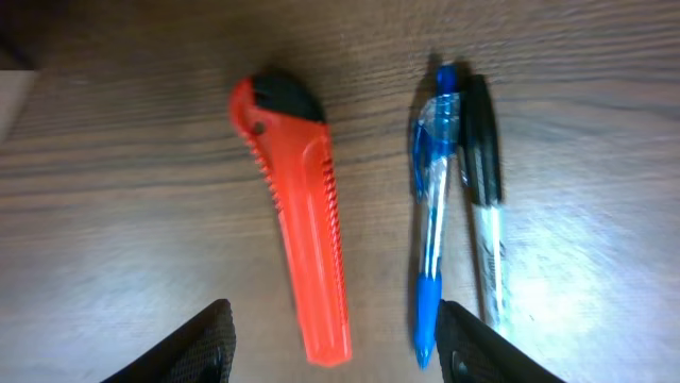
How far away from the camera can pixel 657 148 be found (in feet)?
0.45

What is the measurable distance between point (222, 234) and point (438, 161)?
107mm

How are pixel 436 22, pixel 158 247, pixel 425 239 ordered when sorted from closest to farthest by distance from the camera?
pixel 436 22 < pixel 425 239 < pixel 158 247

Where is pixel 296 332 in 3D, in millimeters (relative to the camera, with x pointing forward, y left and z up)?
(186, 22, -77)

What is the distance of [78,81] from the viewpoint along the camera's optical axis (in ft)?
0.50

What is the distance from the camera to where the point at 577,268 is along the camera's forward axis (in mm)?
157

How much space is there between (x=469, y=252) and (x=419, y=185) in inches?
1.66

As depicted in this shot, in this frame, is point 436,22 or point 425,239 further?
point 425,239

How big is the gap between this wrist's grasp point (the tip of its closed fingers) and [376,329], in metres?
0.10

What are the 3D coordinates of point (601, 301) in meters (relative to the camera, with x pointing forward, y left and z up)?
(0.162, -0.125, -0.053)

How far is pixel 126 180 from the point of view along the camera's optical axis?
16.5 centimetres

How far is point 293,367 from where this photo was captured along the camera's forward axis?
194mm

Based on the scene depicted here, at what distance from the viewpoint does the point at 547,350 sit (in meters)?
0.17

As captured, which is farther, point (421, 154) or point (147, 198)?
point (147, 198)

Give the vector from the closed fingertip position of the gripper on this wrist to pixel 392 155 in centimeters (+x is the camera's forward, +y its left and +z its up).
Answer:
(5.3, -2.4, 5.0)

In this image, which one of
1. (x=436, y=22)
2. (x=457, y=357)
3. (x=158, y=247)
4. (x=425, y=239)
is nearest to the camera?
(x=457, y=357)

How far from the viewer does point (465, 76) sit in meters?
0.14

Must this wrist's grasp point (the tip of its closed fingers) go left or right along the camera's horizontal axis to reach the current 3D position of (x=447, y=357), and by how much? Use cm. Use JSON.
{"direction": "right", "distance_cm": 2.8}

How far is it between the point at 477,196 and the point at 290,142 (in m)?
0.08

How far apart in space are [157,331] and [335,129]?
155 millimetres

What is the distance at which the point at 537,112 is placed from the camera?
137 millimetres

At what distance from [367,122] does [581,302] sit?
133mm

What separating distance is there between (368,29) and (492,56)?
1.93 inches

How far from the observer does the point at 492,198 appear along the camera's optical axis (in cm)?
13.9

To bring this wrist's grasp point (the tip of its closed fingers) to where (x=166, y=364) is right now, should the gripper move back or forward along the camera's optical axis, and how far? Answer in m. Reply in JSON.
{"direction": "back", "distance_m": 0.035}

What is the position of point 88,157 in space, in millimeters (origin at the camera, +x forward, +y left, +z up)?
(163, 119, 15)

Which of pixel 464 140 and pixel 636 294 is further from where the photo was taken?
pixel 636 294
